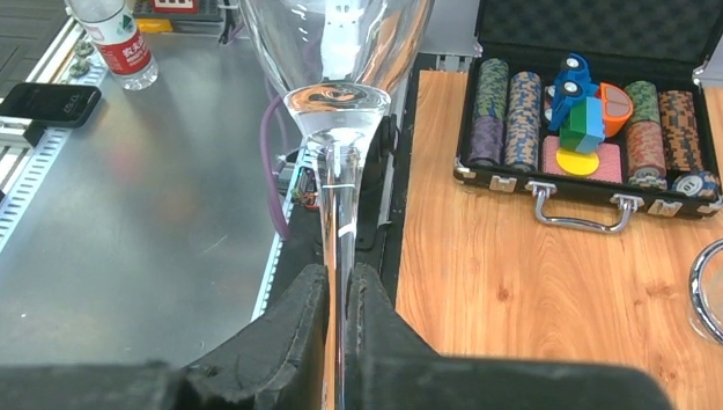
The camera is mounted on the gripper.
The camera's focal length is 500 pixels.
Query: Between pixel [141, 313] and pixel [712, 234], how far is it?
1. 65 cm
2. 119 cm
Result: 1
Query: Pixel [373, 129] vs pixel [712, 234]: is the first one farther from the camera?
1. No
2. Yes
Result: 1
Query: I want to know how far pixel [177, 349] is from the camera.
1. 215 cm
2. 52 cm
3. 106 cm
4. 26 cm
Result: 2
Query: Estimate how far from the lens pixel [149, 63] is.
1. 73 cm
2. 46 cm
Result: 1
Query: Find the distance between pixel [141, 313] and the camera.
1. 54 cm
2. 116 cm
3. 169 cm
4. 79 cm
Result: 1
